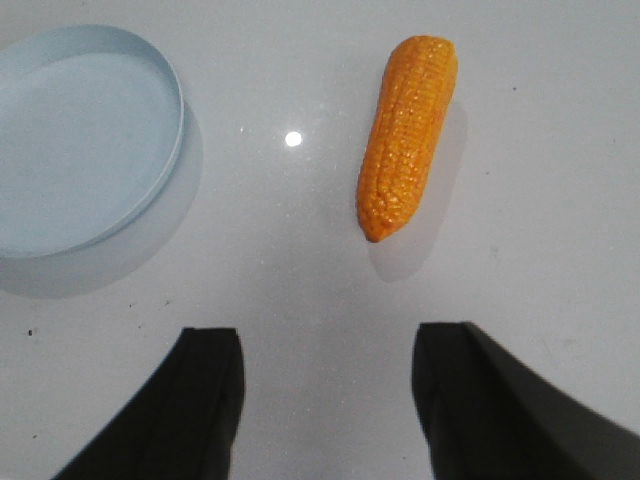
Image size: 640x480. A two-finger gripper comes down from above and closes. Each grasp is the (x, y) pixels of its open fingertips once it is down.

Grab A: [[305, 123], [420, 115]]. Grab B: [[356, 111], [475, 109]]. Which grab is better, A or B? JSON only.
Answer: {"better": "B", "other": "finger_hits_object"}

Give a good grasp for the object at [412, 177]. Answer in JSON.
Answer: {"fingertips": [[354, 140], [454, 156]]}

